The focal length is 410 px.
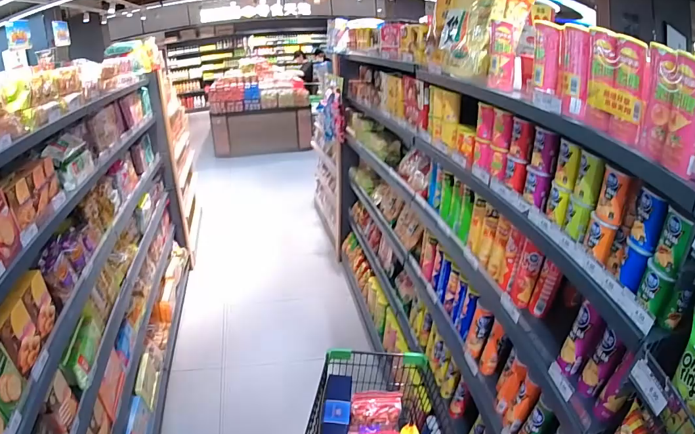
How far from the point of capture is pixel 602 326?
762 mm

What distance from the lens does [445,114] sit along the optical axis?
1400mm

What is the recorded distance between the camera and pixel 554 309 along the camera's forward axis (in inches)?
42.87

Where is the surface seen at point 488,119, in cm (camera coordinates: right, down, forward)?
(43.8, -30.6, 115.9)

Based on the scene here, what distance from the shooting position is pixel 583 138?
2.386 feet

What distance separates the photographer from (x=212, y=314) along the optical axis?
2441 mm

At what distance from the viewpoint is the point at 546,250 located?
950 millimetres

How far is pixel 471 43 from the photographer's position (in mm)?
1176

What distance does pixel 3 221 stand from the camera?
29.01 inches

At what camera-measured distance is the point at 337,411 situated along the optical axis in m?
1.074
